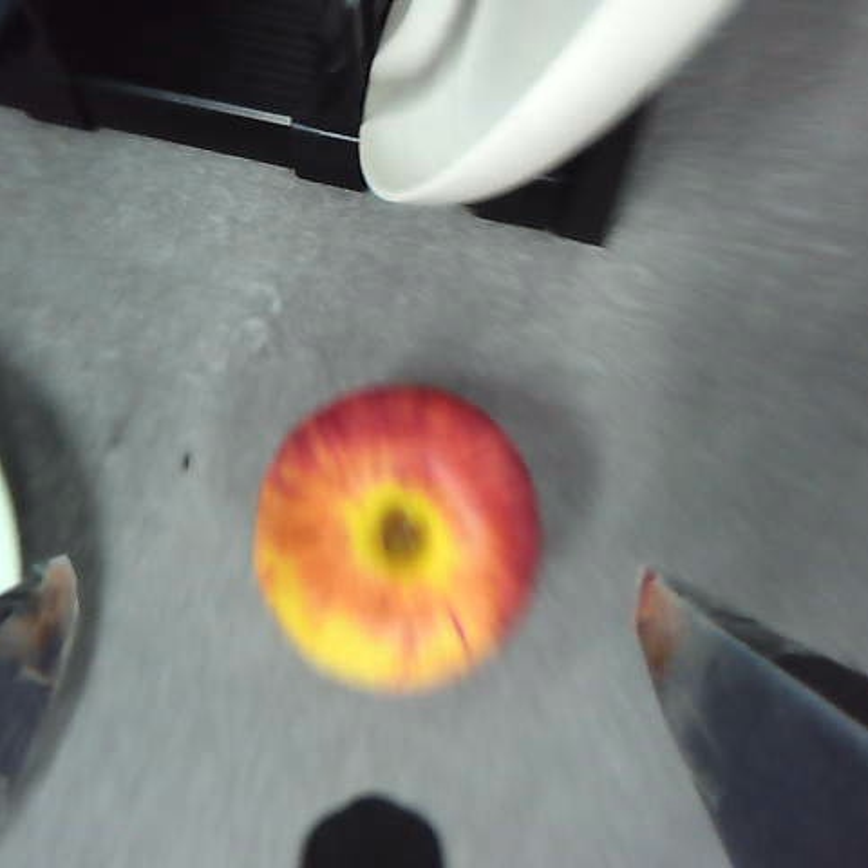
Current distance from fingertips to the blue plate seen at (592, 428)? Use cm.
Not visible

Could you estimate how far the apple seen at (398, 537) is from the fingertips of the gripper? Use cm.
5 cm

